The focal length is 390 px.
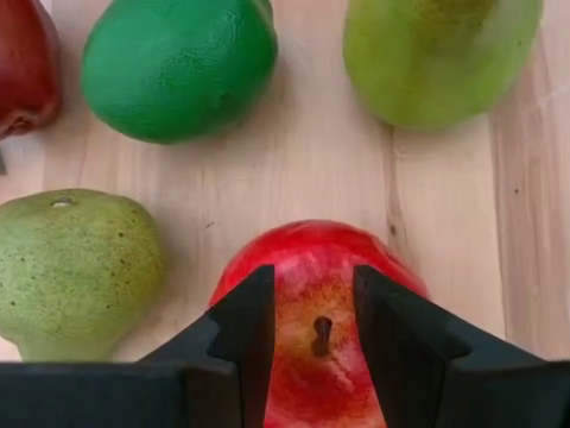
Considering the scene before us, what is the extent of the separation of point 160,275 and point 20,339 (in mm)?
55

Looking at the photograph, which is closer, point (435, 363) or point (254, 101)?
point (435, 363)

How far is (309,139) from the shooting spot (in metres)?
0.190

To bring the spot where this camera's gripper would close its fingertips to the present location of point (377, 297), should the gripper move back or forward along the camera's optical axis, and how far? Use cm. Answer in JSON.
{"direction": "back", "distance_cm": 2.5}

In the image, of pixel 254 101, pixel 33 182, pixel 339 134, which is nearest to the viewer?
pixel 254 101

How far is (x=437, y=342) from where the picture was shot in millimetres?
63

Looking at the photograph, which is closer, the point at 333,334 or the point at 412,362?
the point at 412,362

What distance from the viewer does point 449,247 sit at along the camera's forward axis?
0.174 m

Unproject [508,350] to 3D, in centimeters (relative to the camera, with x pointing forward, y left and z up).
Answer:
(6.1, -3.6, -2.2)

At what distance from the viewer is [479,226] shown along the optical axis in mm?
173

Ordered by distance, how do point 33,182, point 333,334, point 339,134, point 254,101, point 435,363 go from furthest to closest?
point 33,182
point 339,134
point 254,101
point 333,334
point 435,363

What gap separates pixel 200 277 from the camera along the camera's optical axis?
191mm

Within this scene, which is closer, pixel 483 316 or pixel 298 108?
pixel 483 316

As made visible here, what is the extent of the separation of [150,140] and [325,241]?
9.1 cm

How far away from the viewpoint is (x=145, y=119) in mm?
151

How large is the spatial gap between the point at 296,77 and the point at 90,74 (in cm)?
9.5

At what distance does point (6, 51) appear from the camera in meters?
0.170

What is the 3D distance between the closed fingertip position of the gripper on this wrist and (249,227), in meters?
0.085

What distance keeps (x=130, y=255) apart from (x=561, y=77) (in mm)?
203

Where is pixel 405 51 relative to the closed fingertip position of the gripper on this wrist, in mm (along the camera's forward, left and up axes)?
(26, -34, 77)

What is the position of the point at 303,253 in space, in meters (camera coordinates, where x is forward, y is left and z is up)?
(0.117, -0.006, -0.012)

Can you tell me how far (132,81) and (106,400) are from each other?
134mm

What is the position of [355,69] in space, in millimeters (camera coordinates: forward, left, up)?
(152, -28, 57)

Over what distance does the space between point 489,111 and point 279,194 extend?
0.343 feet

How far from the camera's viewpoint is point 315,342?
109 mm

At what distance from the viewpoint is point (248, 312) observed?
0.247 ft

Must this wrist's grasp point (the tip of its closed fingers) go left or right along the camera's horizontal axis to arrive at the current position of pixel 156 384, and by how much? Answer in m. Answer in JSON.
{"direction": "left", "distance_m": 0.020}
